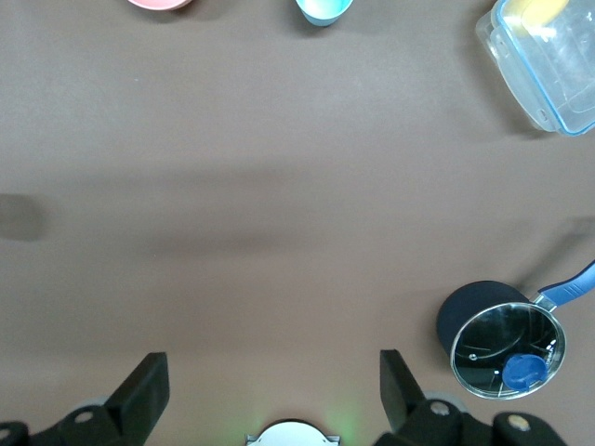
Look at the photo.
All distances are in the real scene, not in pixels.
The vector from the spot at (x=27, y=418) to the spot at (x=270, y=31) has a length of 0.855m.
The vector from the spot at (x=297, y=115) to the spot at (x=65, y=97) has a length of 0.355m.
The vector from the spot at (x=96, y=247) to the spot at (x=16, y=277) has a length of 0.164m.
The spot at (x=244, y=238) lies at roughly 0.593m from the camera.
